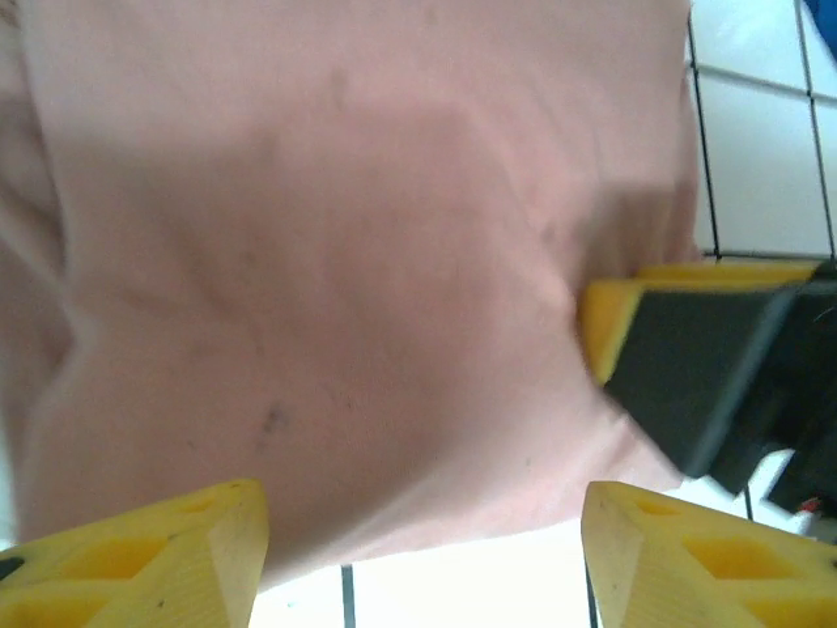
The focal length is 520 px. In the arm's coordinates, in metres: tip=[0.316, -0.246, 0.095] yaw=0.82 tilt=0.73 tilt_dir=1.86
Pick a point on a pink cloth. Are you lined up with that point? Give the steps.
Pink cloth: pixel (306, 232)
Spot straight below the gripper: (326, 462)
Offset right in the image ≈ -0.008 m
Offset up in the image ≈ 0.072 m
Image right, in the arm's axes = (cos(yaw), sin(yaw)) = (cos(0.82), sin(0.82)) = (0.682, 0.731)
Image up, in the arm's axes = (-sin(yaw), cos(yaw)) = (-0.731, 0.682)
Move = offset right · image right + offset up · image up = -0.008 · (0.682, 0.731) + 0.072 · (-0.731, 0.682) = (-0.058, 0.043) m
Target = tip + move = (0.316, -0.246) + (-0.058, 0.043) = (0.258, -0.203) m
Distance to move = √((-0.058)² + 0.043²) = 0.072 m
Lined up (within 0.02 m)? 0.072 ≥ 0.02, so no
